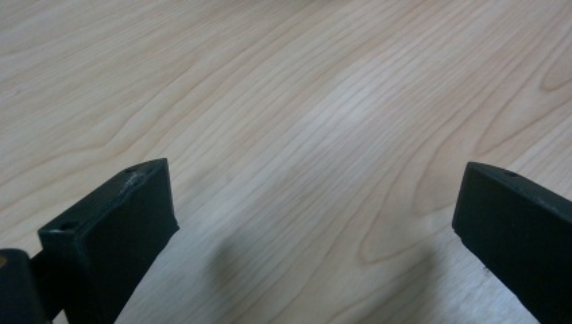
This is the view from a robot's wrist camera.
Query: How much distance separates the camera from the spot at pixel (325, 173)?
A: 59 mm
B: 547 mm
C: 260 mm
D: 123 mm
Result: D: 123 mm
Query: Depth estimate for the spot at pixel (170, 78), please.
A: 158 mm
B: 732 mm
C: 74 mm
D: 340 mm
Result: A: 158 mm
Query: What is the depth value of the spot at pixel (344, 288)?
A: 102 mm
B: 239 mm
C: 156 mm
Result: A: 102 mm
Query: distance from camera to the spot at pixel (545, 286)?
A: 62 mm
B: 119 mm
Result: A: 62 mm
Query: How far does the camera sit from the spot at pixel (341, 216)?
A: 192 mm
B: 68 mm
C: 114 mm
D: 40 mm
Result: C: 114 mm
